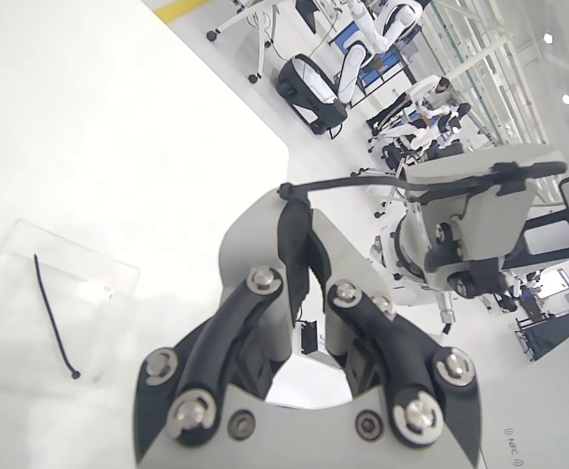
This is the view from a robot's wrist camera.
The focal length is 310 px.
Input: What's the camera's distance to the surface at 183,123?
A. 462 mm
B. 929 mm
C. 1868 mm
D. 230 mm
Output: A. 462 mm
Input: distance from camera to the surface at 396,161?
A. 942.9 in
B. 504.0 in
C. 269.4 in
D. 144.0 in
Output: D. 144.0 in
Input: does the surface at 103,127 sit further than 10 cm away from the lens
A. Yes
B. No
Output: A. Yes
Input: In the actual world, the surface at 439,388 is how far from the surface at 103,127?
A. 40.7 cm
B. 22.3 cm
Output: A. 40.7 cm
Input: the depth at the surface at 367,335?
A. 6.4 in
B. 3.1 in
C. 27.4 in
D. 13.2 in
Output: B. 3.1 in
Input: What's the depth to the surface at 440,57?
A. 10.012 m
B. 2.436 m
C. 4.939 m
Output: C. 4.939 m
